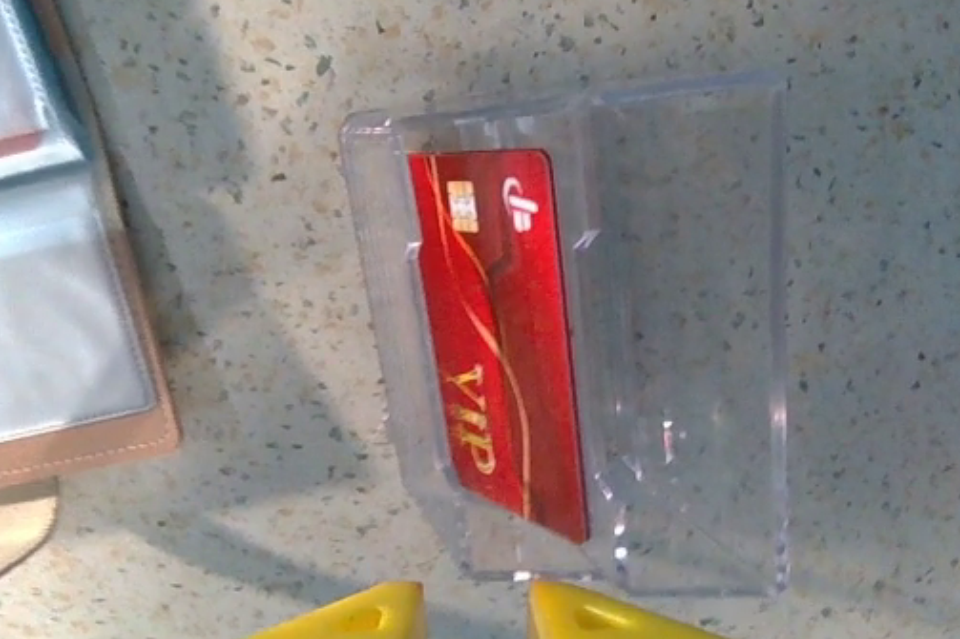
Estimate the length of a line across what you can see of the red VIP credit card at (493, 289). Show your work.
True size ≈ 8.2 cm
Edges: (479, 152), (516, 512)
Size in the image = √((516 - 479)² + (512 - 152)²) = 362 px
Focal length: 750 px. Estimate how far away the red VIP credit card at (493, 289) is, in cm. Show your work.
Depth = focal length × true size / size in the image = 750 × 8.2 / 362 = 17.0 cm
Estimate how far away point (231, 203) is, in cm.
19.0
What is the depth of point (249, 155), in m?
0.186
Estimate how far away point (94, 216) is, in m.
0.181
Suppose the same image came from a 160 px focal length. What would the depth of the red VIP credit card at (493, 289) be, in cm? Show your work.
Depth = focal length × true size / size in the image = 160 × 8.2 / 362 = 3.6 cm
